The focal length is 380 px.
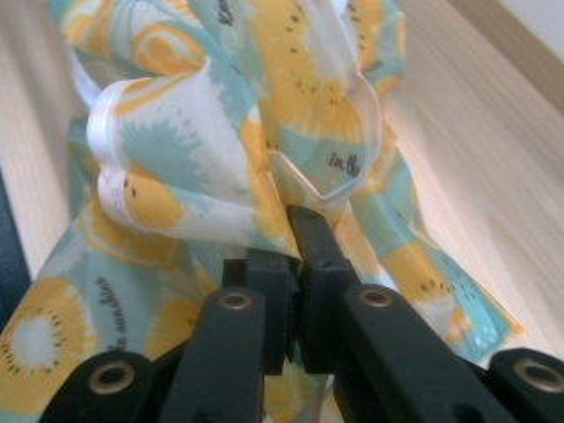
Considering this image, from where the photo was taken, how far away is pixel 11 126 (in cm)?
21.6

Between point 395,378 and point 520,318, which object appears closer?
point 395,378

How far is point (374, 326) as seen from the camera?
0.211 ft

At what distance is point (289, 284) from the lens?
0.272ft

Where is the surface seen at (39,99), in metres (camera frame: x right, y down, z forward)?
(-0.152, -0.070, 0.226)

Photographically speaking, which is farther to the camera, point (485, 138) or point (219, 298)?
point (485, 138)

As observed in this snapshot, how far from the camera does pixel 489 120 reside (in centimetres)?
28.0

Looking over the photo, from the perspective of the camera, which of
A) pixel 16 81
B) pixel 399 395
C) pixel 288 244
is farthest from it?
pixel 16 81

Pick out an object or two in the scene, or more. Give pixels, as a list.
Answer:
- cloth [226, 140]

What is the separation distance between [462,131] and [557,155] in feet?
0.217

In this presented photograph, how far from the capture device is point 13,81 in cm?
22.7

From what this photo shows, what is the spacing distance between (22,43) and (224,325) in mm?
273

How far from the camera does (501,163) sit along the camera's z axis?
268 mm

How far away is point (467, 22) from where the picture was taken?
317 mm

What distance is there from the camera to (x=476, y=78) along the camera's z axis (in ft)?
0.965

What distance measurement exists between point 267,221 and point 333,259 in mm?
18

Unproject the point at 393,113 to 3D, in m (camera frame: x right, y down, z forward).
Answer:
(0.076, -0.067, 0.269)

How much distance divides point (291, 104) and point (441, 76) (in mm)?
224
